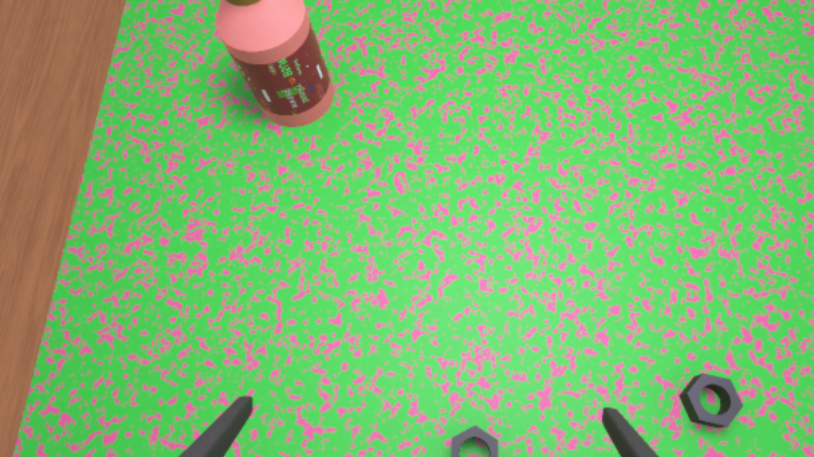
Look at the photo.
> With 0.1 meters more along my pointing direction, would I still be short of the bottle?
yes
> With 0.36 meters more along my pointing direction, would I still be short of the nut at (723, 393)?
no
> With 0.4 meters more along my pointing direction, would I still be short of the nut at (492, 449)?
no
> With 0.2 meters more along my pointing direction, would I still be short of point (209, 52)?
yes
